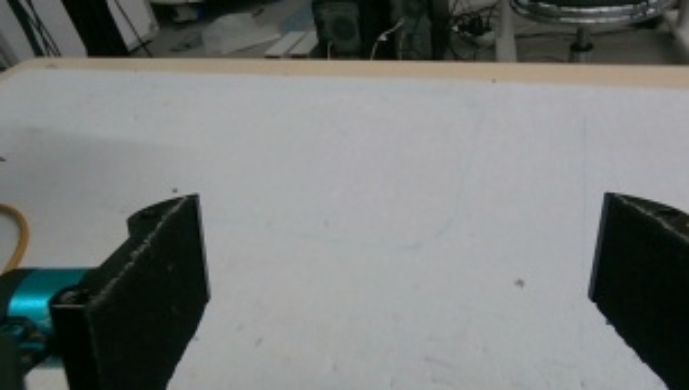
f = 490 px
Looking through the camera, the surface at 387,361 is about 225mm away.
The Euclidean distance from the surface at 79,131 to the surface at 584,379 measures 460mm.
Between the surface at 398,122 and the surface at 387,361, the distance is 207mm.
